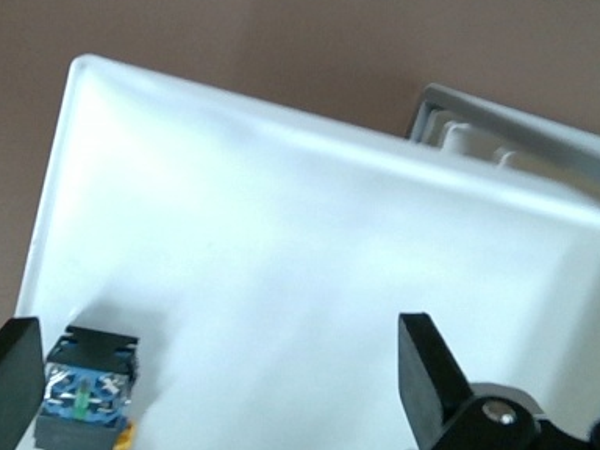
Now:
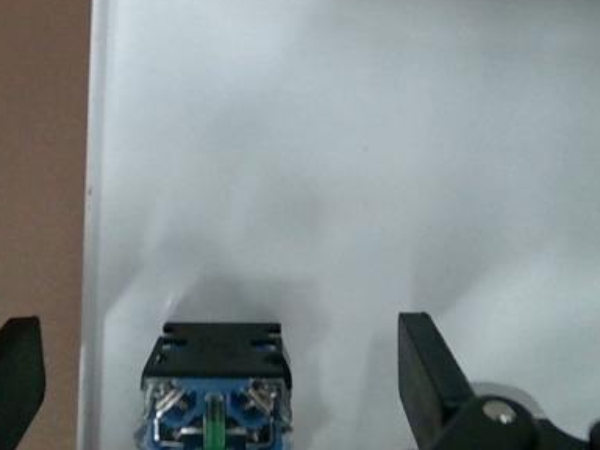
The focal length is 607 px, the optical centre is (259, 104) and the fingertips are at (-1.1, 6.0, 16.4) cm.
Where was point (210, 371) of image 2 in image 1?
[86, 363]
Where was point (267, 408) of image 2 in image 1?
[115, 390]
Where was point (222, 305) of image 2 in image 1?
[104, 321]
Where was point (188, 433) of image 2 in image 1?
[66, 397]
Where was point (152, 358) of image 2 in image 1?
[54, 349]
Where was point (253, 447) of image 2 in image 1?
[103, 411]
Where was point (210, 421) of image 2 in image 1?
[80, 392]
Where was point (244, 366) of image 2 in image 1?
[107, 364]
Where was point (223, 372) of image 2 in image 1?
[94, 366]
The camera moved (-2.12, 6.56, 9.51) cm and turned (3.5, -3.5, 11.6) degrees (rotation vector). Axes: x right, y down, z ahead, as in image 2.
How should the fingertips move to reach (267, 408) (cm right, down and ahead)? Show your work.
In image 1: (115, 390)
Lens distortion: small
With the camera's turn undone = (115, 390) rotated by (-3.5, 3.5, -11.6) degrees = (215, 454)
Parallax in x = 215 - 267 = -52 px
Pixels from centre = 215 - 259 = -44 px
Depth = (focal length * move right - pixels from centre * move ahead) / parallax = (607 * (-2.12) - (-44) * 9.51) / (-52) = (-1286.84 - (-418.44)) / (-52) = -868.4 / (-52) = 16.7 cm
Right of the camera = (x - centre x) * depth / focal length = (267 - 259) * 16.7 / 607 = 0.2 cm
Down from the camera = (y - centre y) * depth / focal length = (408 - 104) * 16.7 / 607 = 8.4 cm
From the fingertips = (right, down, depth) - fingertips = (0.2, 8.4, 16.7) - (-1.1, 6.0, 16.4) = (1.3, 2.4, 0.3) cm
Would the fingertips close on that exact spot? no
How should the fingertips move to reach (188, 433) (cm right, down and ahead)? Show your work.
In image 1: (66, 397)
Lens distortion: small, but the parallax is too slight for a reliable depth
Depth: about 17.3 cm
Right of the camera = (x - centre x) * depth / focal length = (188 - 259) * 17.3 / 607 = -2.0 cm
Down from the camera = (y - centre y) * depth / focal length = (433 - 104) * 17.3 / 607 = 9.4 cm
From the fingertips = (right, down, depth) - fingertips = (-2.0, 9.4, 17.3) - (-1.1, 6.0, 16.4) = (-0.9, 3.4, 0.9) cm
Would the fingertips close on that exact spot? no
